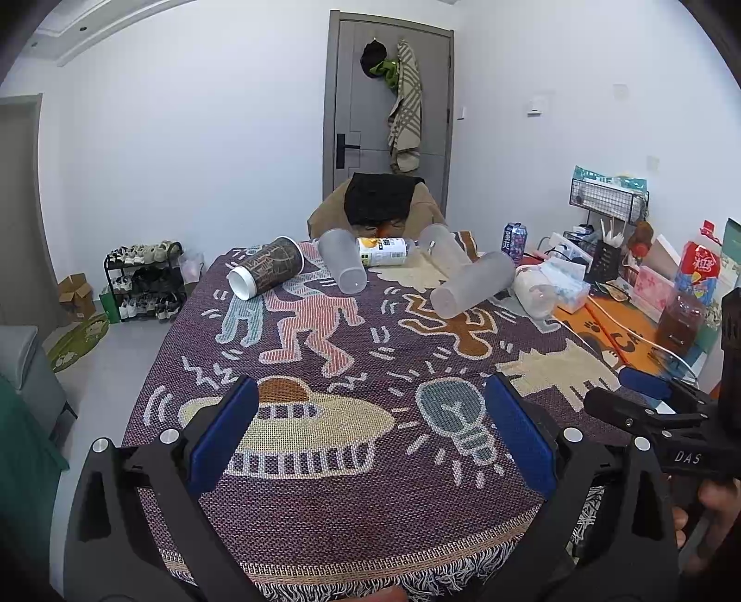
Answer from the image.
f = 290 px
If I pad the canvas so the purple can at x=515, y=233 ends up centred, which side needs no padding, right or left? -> Left.
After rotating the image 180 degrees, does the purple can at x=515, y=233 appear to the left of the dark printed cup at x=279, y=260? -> Yes.
